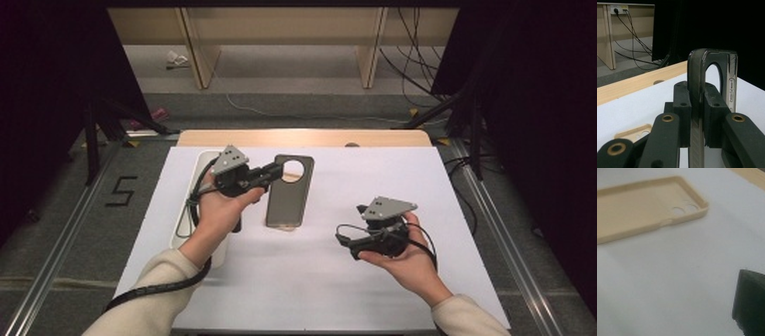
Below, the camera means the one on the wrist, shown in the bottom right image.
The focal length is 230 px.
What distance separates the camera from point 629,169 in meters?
0.344

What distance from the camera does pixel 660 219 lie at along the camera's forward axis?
285 millimetres

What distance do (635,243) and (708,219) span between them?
109 mm

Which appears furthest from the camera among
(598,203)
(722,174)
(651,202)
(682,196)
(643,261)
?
(722,174)

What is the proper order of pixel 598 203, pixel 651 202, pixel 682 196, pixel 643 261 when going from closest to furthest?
pixel 643 261
pixel 598 203
pixel 651 202
pixel 682 196

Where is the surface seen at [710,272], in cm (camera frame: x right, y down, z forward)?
(3.0, 2.2, 25.9)

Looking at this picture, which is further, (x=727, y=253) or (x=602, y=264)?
(x=727, y=253)

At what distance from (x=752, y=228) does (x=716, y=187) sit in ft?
0.288

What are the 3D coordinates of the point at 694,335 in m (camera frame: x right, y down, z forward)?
(0.012, 0.074, 0.207)

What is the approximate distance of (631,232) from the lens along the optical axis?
0.848ft

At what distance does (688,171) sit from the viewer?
0.380 meters

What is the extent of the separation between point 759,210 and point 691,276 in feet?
0.547

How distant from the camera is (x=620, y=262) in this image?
0.765ft

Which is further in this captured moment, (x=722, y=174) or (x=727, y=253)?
(x=722, y=174)

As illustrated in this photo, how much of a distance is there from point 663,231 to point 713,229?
6.5cm

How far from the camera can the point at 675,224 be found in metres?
0.293

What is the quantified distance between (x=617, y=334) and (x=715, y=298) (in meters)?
0.104

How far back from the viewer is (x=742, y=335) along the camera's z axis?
0.221 meters

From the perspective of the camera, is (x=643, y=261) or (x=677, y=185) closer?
(x=643, y=261)

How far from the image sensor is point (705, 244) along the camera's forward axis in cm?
28.4

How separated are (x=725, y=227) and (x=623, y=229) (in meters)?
0.132

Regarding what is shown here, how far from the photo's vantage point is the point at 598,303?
0.197 meters

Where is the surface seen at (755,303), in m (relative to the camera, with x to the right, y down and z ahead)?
(0.025, 0.018, 0.087)
